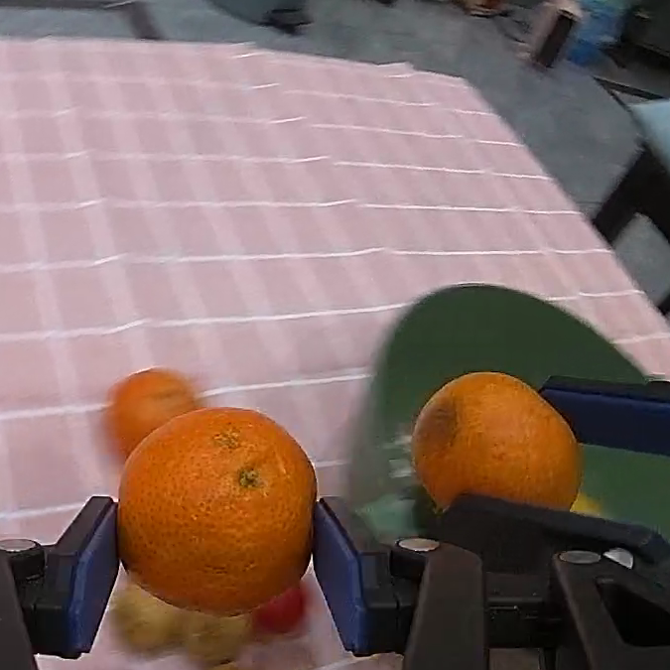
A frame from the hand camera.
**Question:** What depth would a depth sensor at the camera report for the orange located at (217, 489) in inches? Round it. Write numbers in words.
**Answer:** Five inches.

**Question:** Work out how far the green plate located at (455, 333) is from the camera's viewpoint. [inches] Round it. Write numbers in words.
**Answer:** Fourteen inches.

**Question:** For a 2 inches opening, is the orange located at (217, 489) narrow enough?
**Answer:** Yes.

